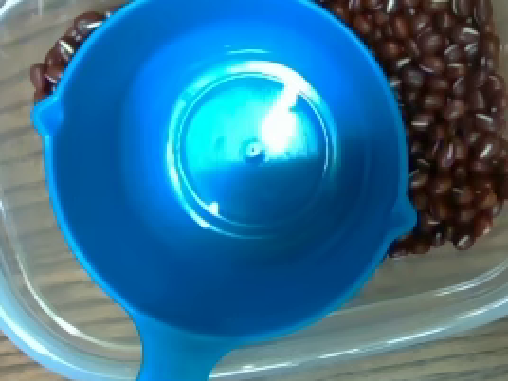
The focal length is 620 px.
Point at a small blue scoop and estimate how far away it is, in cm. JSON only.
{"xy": [220, 126], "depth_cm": 18.1}
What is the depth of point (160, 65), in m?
0.170
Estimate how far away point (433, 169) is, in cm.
18.0
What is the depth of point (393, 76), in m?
0.177
